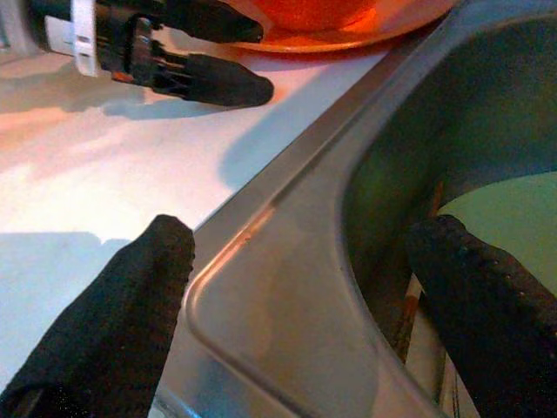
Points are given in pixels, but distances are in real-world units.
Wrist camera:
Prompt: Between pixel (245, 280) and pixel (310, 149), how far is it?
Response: 8.6 cm

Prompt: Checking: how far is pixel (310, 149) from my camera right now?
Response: 19.1 cm

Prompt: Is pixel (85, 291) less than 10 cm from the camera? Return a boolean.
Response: true

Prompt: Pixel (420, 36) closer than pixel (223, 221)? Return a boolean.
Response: false

